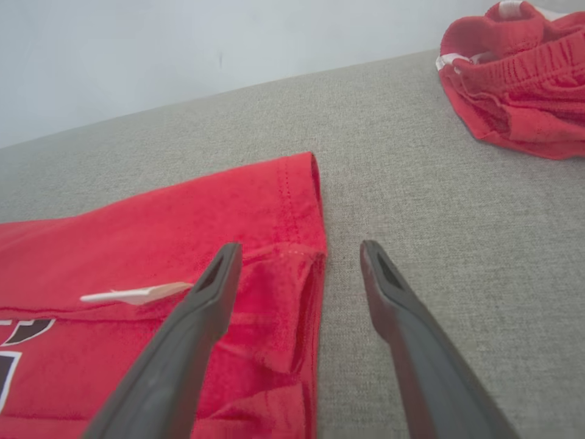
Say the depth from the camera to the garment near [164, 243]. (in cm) Approximately 15.4 centimeters.
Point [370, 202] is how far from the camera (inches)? It's roughly 6.6 inches from the lens.
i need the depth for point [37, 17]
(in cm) 48.1 centimeters from the camera.
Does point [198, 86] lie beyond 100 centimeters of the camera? no
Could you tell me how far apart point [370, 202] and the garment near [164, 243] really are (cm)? approx 11.1 centimeters
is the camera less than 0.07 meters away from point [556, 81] no
